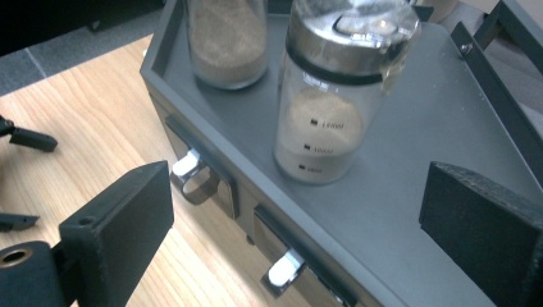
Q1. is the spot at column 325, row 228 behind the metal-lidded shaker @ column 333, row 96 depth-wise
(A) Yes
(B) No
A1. A

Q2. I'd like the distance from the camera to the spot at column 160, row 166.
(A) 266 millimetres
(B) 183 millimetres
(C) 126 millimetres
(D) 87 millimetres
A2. D

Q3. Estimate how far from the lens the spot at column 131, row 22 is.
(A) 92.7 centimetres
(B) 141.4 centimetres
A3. B

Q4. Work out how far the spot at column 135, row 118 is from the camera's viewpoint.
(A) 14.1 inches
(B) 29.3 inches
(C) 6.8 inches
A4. A

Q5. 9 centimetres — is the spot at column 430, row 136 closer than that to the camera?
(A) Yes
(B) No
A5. B

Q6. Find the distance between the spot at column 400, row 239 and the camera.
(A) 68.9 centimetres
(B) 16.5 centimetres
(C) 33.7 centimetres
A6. B

